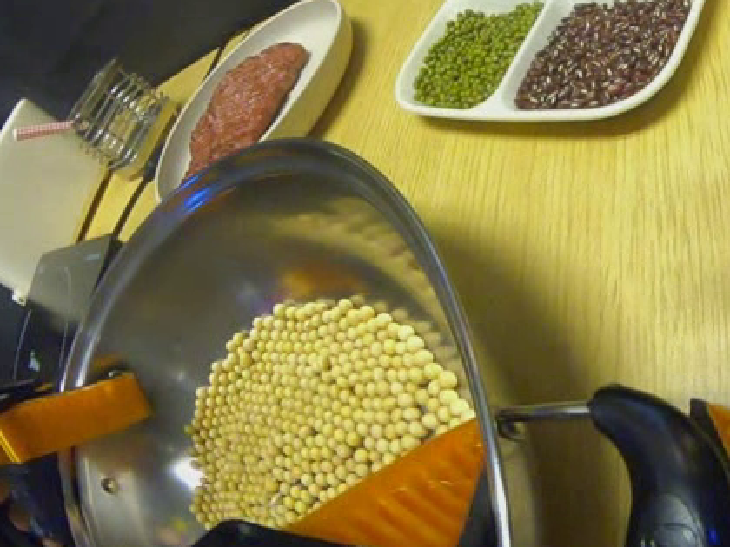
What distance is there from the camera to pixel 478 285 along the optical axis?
20.5 cm

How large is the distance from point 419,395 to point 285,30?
1.250ft

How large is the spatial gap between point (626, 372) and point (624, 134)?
0.337ft

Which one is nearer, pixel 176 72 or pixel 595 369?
pixel 595 369

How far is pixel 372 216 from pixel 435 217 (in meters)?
0.071

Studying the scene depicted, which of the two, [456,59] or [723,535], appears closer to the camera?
[723,535]

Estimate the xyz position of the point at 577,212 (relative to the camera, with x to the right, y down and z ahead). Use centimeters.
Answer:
(7.6, -2.4, 18.7)

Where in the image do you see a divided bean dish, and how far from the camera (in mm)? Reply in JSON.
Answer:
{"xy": [565, 33], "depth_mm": 215}

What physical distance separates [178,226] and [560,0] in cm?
21.6

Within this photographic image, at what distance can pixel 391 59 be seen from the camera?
0.332 metres

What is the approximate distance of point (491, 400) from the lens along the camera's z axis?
0.361 feet

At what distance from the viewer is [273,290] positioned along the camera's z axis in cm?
25.3

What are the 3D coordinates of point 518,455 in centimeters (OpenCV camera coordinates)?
(2.8, 4.4, 10.8)

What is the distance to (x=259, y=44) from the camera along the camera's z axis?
453 mm

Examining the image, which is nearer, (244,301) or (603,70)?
(603,70)

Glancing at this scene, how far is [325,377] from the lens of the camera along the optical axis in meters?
0.221

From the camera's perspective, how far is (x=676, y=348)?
0.142 m

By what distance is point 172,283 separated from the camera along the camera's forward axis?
266mm
